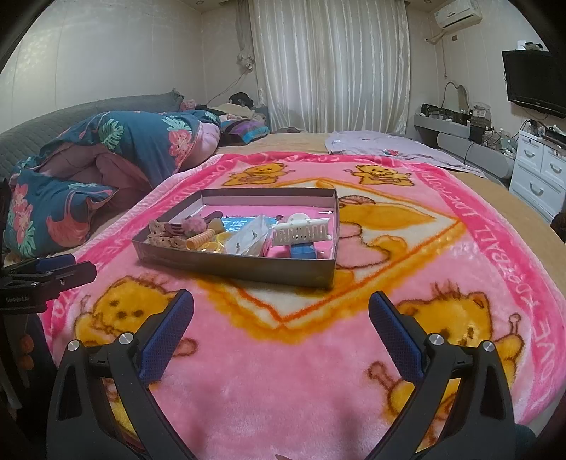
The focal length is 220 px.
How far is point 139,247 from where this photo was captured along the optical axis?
27.9 cm

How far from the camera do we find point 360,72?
79.53 inches

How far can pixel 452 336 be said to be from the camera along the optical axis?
143 millimetres

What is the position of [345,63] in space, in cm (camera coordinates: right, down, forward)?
(80.6, -209.1, 198.6)

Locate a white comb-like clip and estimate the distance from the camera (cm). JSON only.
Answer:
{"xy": [302, 232], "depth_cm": 25.6}

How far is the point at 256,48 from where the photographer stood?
2035mm

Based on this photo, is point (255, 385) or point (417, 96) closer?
point (255, 385)

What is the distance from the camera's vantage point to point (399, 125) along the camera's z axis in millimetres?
2310

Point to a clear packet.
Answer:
[249,238]

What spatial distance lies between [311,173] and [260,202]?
0.812ft

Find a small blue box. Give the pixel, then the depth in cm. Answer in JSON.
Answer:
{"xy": [302, 251], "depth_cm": 25.0}

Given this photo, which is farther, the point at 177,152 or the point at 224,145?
the point at 224,145

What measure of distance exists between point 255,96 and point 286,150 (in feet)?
6.651

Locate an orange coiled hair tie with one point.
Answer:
[201, 238]

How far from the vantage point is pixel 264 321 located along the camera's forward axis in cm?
19.5

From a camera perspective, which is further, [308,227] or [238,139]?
[238,139]

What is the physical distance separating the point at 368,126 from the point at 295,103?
3.216 ft

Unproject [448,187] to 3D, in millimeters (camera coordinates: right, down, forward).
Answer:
(489, -133, 483)

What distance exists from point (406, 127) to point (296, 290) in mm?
3053

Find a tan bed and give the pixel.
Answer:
[304,141]

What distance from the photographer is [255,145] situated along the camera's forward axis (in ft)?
4.032

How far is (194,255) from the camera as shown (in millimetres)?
249
